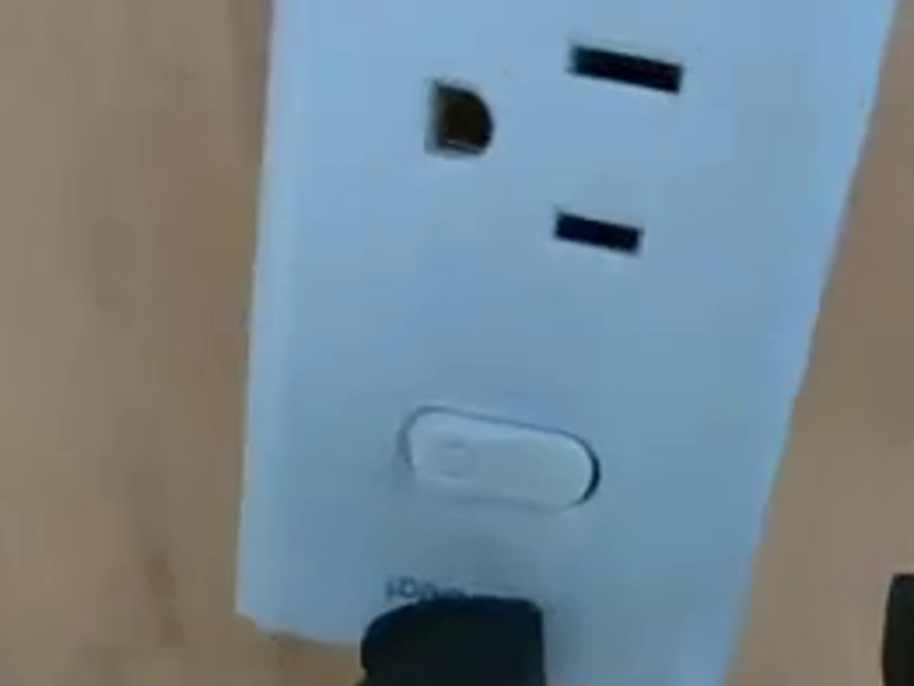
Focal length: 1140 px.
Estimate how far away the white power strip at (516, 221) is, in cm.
8.3
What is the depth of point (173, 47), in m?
0.13
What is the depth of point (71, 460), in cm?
14.7
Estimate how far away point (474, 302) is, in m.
0.09
